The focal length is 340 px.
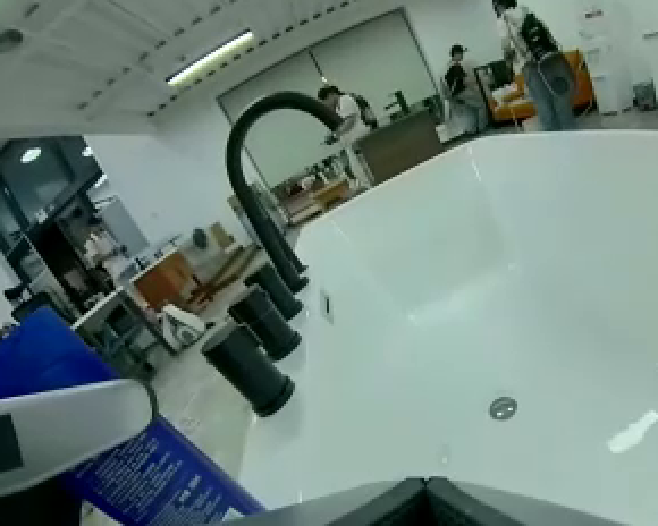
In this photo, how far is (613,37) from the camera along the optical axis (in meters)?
2.56

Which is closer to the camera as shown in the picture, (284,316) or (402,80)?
(284,316)

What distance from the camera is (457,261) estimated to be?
1.18m

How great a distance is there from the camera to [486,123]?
5.09m

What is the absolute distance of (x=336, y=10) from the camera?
487.7cm

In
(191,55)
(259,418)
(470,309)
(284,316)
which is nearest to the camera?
(259,418)

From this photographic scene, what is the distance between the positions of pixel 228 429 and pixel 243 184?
52.57 inches

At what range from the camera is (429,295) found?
47.64 inches

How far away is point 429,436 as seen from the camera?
0.72 meters

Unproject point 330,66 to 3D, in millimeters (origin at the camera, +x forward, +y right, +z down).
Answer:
(5174, -101, -3015)

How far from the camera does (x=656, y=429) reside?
386 mm

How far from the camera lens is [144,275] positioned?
3.81 metres

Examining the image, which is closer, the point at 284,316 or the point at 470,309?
the point at 284,316

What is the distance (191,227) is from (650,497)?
630.9 cm

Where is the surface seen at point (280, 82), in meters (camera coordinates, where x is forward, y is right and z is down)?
(5.286, -0.835, -2.761)

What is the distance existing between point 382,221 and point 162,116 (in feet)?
18.11

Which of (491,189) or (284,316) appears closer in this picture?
(284,316)

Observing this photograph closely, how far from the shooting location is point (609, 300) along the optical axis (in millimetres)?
619

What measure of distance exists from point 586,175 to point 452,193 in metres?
0.56

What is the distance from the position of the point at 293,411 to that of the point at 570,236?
794 mm

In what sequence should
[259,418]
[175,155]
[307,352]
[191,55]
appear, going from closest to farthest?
[259,418] < [307,352] < [191,55] < [175,155]

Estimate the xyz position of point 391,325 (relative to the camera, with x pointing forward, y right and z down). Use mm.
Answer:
(1202, 218, 222)

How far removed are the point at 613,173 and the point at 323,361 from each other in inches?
25.42
